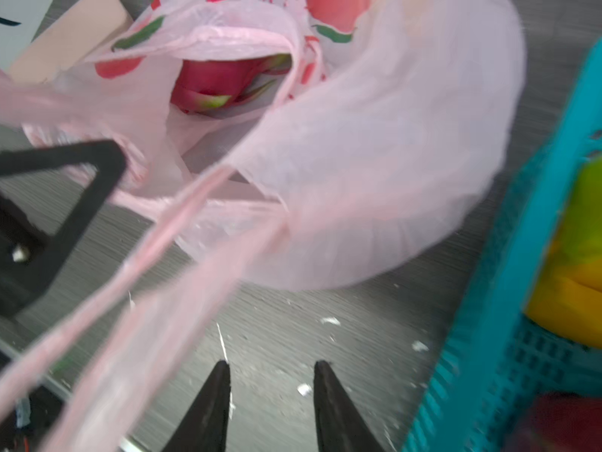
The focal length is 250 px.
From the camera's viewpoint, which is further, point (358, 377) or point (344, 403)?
point (358, 377)

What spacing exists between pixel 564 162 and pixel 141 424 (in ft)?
1.192

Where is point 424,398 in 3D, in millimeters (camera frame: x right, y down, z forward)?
(98, 130, 215)

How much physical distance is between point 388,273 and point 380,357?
68 millimetres

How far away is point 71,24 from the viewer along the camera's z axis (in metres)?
0.279

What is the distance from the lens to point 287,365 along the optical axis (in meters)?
0.231

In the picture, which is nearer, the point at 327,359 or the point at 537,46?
the point at 327,359

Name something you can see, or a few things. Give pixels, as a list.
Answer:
- plastic bag [378, 176]

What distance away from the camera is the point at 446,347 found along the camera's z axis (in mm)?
215

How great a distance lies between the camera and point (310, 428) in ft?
0.727

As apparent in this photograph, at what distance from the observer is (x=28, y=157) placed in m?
0.103

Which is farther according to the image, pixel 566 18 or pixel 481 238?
pixel 566 18

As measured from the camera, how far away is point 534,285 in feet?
0.596

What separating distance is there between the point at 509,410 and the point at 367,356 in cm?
10.7

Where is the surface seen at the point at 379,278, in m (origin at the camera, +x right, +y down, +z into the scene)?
(0.070, 0.045, 0.240)

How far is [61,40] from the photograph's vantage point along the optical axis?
277mm

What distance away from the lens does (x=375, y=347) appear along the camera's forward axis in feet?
0.754

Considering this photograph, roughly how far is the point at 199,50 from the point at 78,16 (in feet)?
0.910
